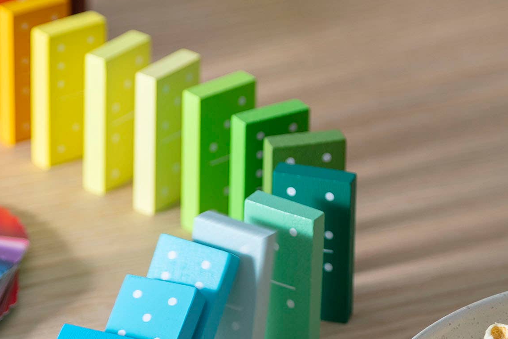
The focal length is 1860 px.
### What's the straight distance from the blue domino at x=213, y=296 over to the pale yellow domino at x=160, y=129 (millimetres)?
approx. 99 mm

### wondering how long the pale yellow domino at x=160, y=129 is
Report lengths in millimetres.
approx. 52 mm

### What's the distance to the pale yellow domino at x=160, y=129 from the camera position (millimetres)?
approx. 588 mm

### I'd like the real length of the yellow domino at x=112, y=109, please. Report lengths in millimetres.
approx. 53 mm

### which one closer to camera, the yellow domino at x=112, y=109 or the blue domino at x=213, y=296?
the blue domino

